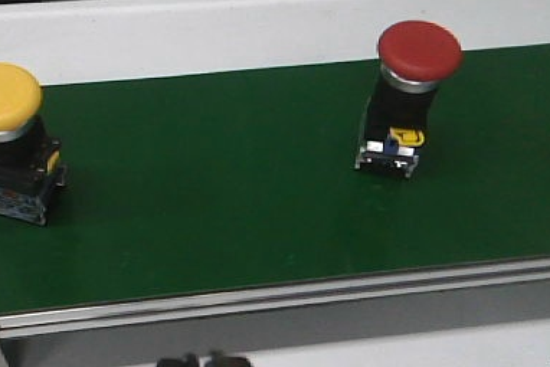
Could the gripper sweep through the whole left half of the photo and hit the red button at (422, 52)?

No.

Looking at this photo directly, which side of the picture is the red button at (422, 52) on, left or right?

Right.

